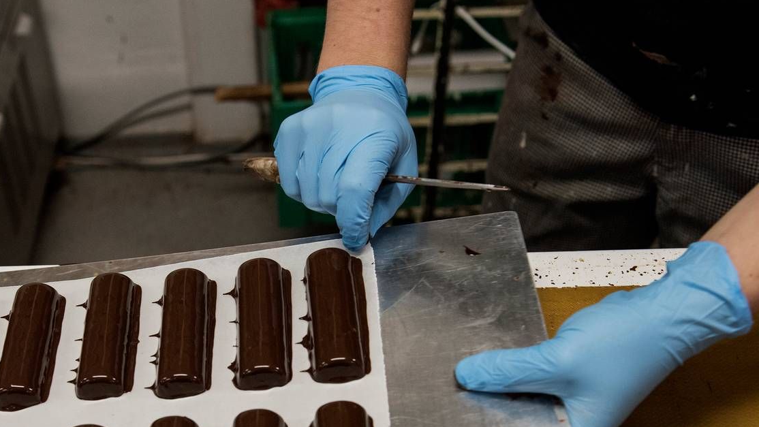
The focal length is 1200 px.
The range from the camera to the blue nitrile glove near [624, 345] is 74 centimetres.
